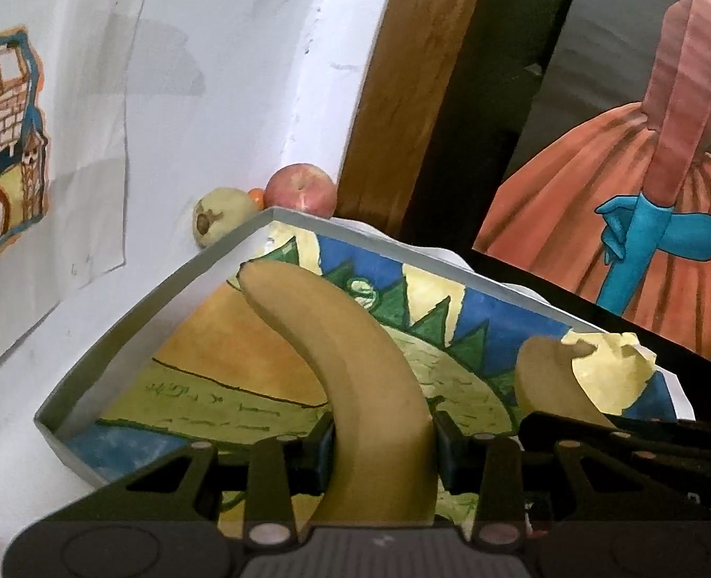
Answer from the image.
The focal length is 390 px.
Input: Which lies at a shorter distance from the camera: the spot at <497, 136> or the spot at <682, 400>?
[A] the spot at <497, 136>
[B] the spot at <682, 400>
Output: [B] the spot at <682, 400>
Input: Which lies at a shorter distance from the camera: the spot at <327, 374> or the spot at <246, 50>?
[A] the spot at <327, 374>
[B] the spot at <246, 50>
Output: [A] the spot at <327, 374>
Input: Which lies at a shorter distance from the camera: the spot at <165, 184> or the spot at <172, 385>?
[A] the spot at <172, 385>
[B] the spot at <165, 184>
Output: [A] the spot at <172, 385>
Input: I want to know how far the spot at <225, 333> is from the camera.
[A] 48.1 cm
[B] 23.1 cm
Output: [B] 23.1 cm
